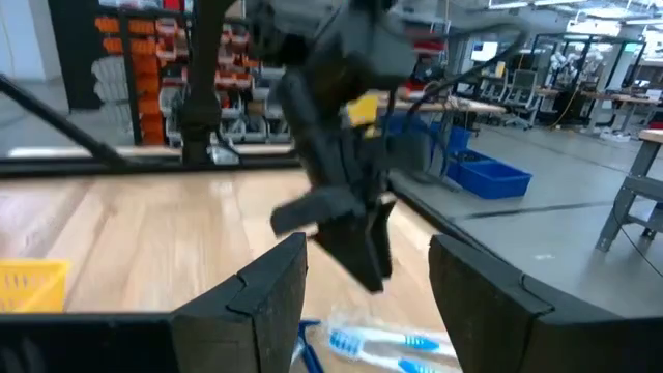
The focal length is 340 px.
planar fingertip move to the toothbrushes near x=420, y=342: Right: 0.072 m, then down: 0.194 m.
forward gap from fingertips along the tool axis to the toothbrushes near x=420, y=342: 0.150 m.
